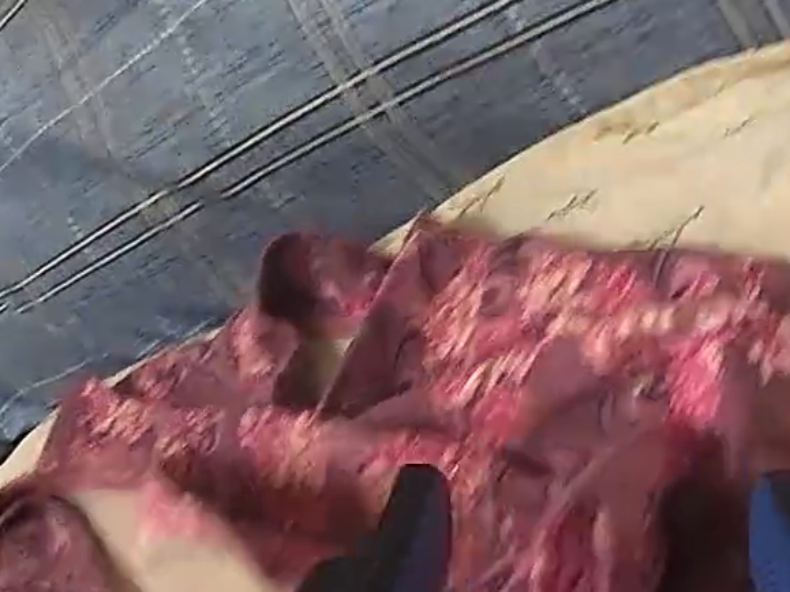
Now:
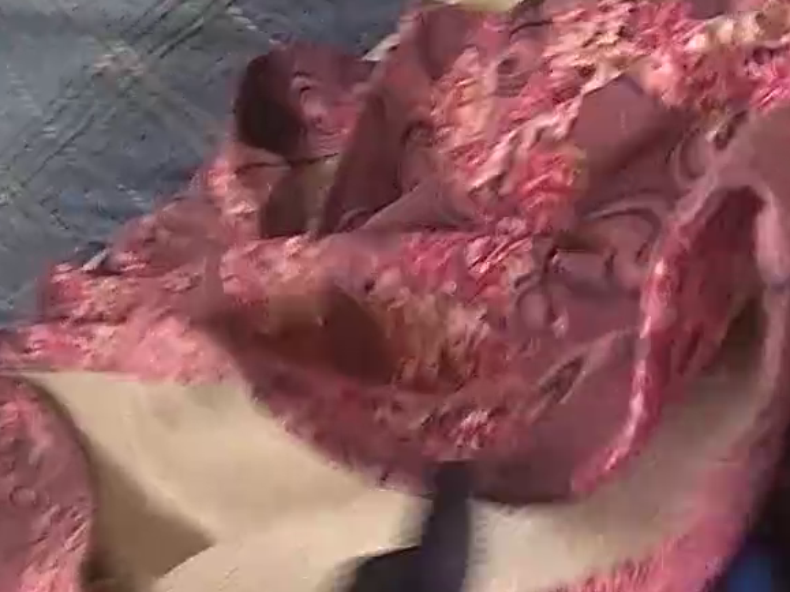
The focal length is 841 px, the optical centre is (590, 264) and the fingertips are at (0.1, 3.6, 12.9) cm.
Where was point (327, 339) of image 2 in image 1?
[323, 505]
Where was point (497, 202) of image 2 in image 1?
[466, 421]
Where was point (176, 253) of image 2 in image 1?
[196, 391]
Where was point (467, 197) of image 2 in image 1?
[444, 412]
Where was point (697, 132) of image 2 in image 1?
[623, 391]
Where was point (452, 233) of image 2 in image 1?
[432, 437]
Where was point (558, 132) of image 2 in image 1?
[517, 378]
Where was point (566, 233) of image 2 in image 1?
[518, 455]
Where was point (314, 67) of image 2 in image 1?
[331, 255]
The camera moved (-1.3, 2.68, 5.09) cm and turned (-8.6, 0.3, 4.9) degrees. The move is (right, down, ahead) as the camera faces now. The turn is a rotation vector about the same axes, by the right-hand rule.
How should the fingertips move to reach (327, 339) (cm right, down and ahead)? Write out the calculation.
Match in image 1: (323, 505)
Lens distortion: too large to triangulate
Depth ≈ 21.6 cm
Right of the camera ≈ -7.0 cm
Down from the camera ≈ 2.0 cm
Offset = (right, down, depth) - fingertips = (-7.0, 2.0, 21.6) - (0.1, 3.6, 12.9) = (-7.1, -1.6, 8.7) cm
Between the fingers? no
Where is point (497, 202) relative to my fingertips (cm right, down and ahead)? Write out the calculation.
Match in image 1: (466, 421)
Lens distortion: small
Without the rotation = (466, 421) rotated by (8.6, -0.3, -4.9) degrees = (472, 303)
Shift in y = 303 - 202 = 101 px
Pixels from centre = 303 - 264 = 39 px
Depth = (focal length * move down - pixels from centre * move ahead) / shift = (841 * 2.68 - 39 * 5.09) / 101 = (2253.88 - 198.51) / 101 = 2055.37 / 101 = 20.4 cm
Right of the camera = (x - centre x) * depth / focal length = (497 - 590) * 20.4 / 841 = -2.3 cm
Down from the camera = (y - centre y) * depth / focal length = (202 - 264) * 20.4 / 841 = -1.5 cm
Offset = (right, down, depth) - fingertips = (-2.3, -1.5, 20.4) - (0.1, 3.6, 12.9) = (-2.4, -5.1, 7.5) cm
Between the fingers? no
